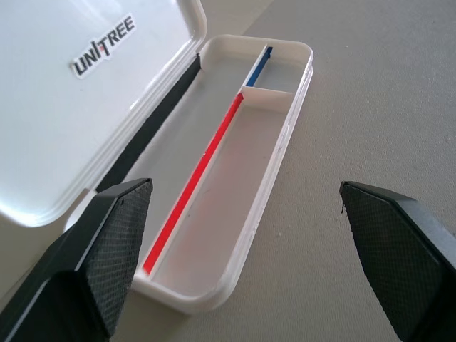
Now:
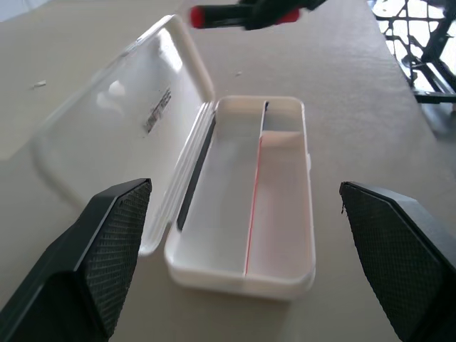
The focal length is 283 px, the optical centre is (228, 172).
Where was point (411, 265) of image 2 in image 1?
on the gripper
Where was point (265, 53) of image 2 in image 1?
out of view
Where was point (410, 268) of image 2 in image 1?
on the gripper
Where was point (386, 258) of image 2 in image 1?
on the gripper
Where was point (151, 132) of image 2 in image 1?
moved
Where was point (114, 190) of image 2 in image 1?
on the gripper
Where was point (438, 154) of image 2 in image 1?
out of view
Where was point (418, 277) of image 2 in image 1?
on the gripper
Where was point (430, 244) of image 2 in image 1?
on the gripper
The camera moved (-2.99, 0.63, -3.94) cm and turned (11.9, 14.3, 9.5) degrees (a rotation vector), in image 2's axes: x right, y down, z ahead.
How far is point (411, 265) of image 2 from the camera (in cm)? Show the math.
In image 1: it moves with the camera, so can't triangulate
Depth: about 6.5 cm
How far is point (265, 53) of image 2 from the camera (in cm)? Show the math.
In image 1: out of view, so can't triangulate
Depth: about 40.9 cm
